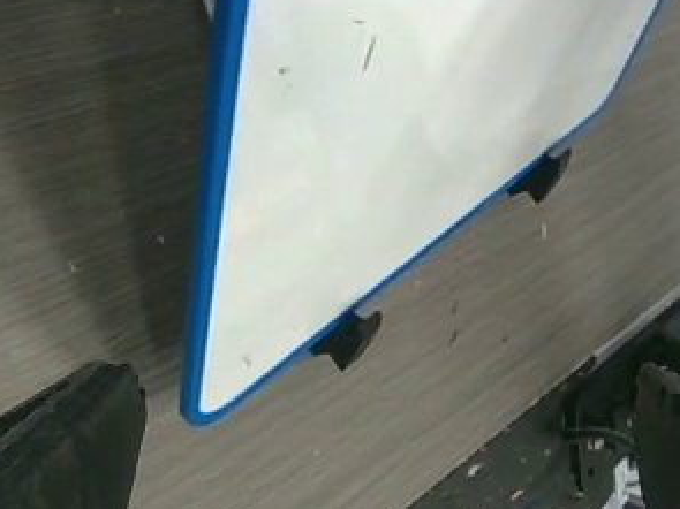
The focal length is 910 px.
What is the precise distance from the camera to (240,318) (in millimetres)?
282

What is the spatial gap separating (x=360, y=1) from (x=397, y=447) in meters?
0.263

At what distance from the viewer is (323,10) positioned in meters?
0.206

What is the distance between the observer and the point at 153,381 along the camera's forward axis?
0.327m

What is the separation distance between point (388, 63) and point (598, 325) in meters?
0.360

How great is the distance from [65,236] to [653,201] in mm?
426

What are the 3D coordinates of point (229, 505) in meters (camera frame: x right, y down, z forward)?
(-0.043, 0.099, 0.358)

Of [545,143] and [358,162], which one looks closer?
[358,162]

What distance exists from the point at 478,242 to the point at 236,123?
271 mm

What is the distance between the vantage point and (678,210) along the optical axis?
0.631 metres

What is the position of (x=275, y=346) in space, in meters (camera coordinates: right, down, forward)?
(-0.022, 0.033, 0.321)

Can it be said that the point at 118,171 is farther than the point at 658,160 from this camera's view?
No

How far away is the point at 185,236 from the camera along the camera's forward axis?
331 mm

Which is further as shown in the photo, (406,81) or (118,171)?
(118,171)

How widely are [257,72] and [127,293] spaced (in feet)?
0.450

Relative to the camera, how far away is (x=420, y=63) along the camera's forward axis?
0.868 feet

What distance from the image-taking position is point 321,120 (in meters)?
0.240

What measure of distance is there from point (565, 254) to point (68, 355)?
31.4 cm

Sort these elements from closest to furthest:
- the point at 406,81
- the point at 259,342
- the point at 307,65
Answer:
1. the point at 307,65
2. the point at 406,81
3. the point at 259,342

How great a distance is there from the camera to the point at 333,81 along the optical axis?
230 millimetres

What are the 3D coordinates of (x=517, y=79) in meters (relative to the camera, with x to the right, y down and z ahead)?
(0.068, -0.067, 0.342)

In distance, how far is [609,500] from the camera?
1.954ft

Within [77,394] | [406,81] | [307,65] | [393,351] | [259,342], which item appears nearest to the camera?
[77,394]
